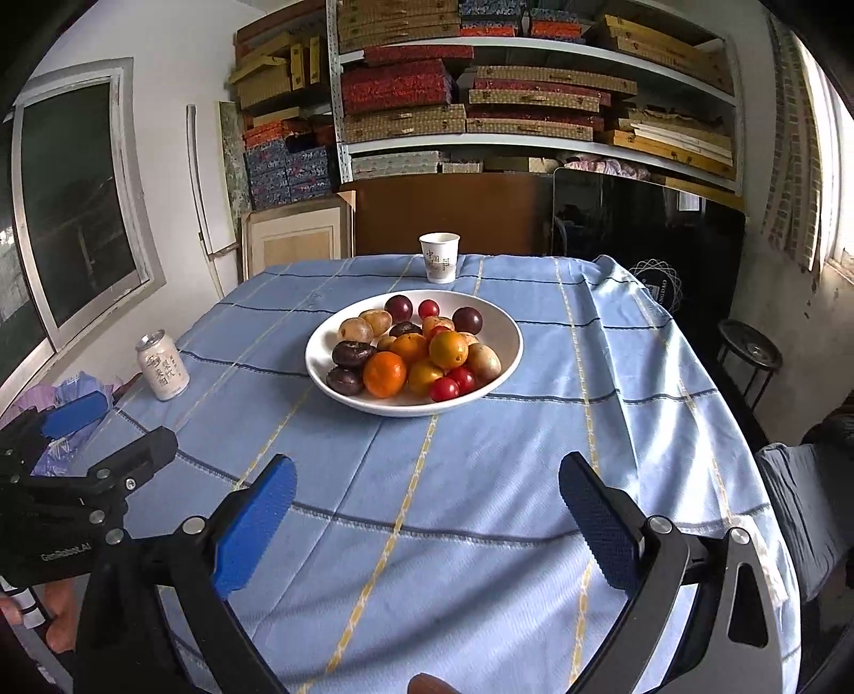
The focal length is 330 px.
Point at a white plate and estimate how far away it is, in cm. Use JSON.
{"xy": [499, 333], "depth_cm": 41.2}
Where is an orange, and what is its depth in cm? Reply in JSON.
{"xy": [384, 374], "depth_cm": 32.1}
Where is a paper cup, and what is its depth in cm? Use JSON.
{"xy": [440, 246], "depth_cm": 55.7}
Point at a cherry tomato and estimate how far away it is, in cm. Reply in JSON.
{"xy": [443, 388], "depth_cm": 30.3}
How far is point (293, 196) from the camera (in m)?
1.440
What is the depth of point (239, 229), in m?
1.458
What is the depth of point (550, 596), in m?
0.168
